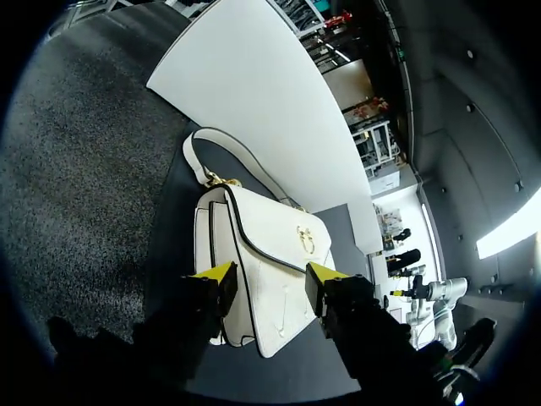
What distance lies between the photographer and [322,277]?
3.66 inches

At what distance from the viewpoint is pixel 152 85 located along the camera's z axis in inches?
5.12

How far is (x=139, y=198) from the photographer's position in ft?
0.38

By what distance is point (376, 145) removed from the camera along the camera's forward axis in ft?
11.32

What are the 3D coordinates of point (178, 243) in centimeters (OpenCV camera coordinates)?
(-7.8, 3.5, 13.6)

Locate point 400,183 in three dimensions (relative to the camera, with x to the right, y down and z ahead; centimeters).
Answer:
(397.6, -54.1, 440.9)

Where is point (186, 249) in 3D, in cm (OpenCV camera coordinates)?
(-7.3, 4.2, 14.0)

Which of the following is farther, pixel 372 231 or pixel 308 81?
pixel 372 231

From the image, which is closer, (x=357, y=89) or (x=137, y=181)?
(x=137, y=181)

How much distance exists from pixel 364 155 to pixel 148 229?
4.43 metres

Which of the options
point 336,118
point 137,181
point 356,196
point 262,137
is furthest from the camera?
point 356,196

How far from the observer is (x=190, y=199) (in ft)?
0.53

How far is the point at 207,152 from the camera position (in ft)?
0.64

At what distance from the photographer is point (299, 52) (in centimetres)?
11.5

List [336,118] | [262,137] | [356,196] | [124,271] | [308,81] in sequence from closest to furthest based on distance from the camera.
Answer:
1. [124,271]
2. [308,81]
3. [336,118]
4. [262,137]
5. [356,196]

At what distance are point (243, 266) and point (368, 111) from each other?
4463mm

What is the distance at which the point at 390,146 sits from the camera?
3.43 m

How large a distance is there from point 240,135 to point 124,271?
0.18 meters

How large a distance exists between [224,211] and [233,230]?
21 mm

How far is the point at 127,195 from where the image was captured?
0.351 feet

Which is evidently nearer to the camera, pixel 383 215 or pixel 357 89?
pixel 357 89

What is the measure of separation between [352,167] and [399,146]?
462.5 cm

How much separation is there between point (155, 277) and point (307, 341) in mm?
269
